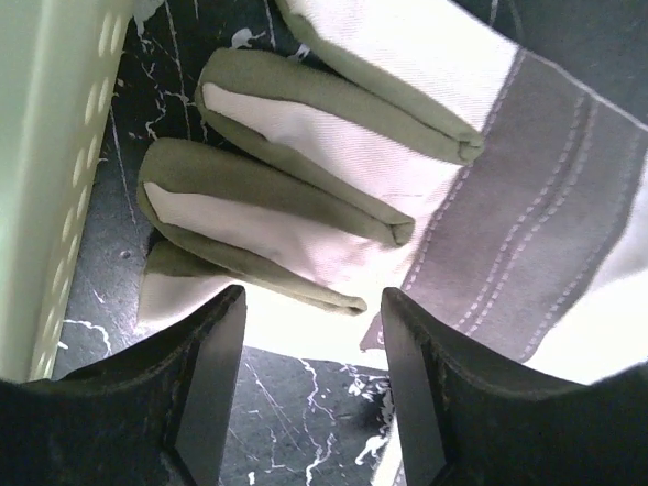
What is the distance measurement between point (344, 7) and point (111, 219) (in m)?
0.099

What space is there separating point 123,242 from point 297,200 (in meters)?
0.061

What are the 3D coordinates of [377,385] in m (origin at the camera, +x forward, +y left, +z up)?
(0.201, -0.025, -0.066)

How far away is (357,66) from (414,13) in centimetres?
2.4

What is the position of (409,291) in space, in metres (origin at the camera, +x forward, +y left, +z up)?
(0.168, -0.033, -0.019)

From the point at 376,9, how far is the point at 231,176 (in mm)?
65

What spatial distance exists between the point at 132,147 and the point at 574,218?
165mm

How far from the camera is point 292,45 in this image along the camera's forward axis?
0.435 ft

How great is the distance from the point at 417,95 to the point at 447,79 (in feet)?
0.038

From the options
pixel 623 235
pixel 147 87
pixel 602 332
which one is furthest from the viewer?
pixel 602 332

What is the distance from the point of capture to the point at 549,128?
0.156 m

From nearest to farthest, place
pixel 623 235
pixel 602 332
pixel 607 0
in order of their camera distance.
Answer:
pixel 607 0 → pixel 623 235 → pixel 602 332

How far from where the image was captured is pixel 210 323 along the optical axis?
10.5 centimetres

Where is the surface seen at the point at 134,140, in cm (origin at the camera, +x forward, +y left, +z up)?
(13.3, 5.9, 3.2)

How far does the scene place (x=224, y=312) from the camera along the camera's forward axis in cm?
11.8

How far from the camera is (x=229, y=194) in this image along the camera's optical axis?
0.134 meters

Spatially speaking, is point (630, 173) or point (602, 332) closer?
point (630, 173)

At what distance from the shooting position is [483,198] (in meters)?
0.162

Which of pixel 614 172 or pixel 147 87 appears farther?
pixel 614 172

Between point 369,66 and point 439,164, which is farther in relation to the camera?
point 439,164

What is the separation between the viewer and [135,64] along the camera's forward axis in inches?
4.90

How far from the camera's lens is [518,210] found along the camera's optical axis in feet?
0.549

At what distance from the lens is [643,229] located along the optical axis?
0.178 metres
